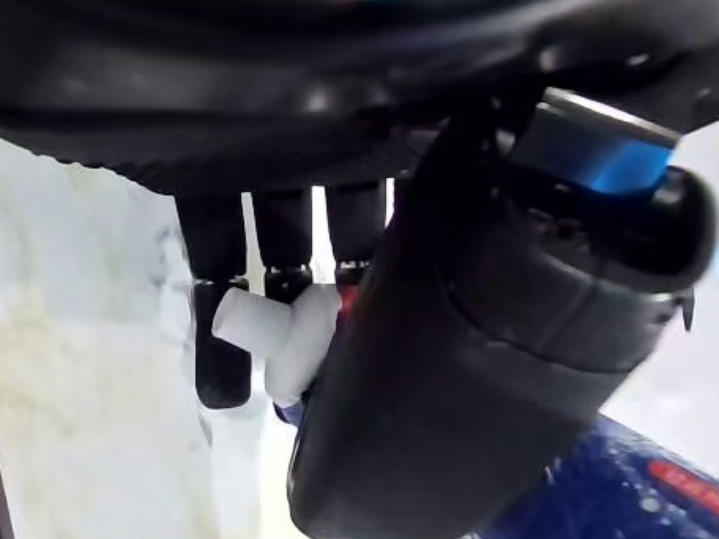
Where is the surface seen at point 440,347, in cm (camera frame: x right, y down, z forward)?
(1.0, 1.0, 6.2)

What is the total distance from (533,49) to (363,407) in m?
0.052

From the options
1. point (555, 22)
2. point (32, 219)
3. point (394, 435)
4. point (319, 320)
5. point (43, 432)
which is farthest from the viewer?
point (43, 432)

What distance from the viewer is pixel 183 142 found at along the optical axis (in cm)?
6.1

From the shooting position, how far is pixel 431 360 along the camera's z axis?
0.064 metres

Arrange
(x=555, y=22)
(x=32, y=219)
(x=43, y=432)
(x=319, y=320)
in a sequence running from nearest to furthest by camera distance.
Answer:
(x=555, y=22) < (x=319, y=320) < (x=32, y=219) < (x=43, y=432)

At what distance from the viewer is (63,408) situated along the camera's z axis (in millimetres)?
193

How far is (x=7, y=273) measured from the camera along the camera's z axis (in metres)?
0.190

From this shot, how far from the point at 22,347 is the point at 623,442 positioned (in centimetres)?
22.0

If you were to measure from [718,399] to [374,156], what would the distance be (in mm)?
574

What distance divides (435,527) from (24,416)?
0.694 ft

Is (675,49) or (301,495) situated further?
(301,495)

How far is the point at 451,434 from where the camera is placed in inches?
2.71

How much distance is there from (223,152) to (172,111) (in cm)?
1.1

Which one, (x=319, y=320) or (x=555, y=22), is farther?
(x=319, y=320)

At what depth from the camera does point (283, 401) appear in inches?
4.46

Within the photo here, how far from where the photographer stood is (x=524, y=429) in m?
0.066

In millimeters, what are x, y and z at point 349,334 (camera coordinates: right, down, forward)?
(-2, 10, 74)

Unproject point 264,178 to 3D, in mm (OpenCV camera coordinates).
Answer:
(-20, -19, 97)

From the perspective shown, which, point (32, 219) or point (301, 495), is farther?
point (32, 219)

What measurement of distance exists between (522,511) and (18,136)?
0.095 meters

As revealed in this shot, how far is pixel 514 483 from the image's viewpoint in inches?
2.85

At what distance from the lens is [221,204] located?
0.408 ft
